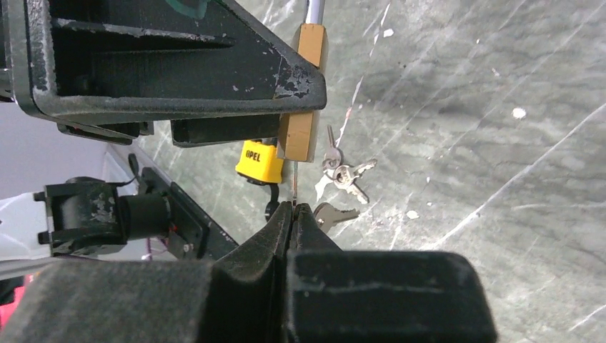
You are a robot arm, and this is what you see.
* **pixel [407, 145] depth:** 232 millimeters
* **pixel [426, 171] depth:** 223 millimeters
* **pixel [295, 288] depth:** 31 millimeters
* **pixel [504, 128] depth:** 192 millimeters
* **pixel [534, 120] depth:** 183 millimeters
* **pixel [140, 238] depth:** 418 millimeters
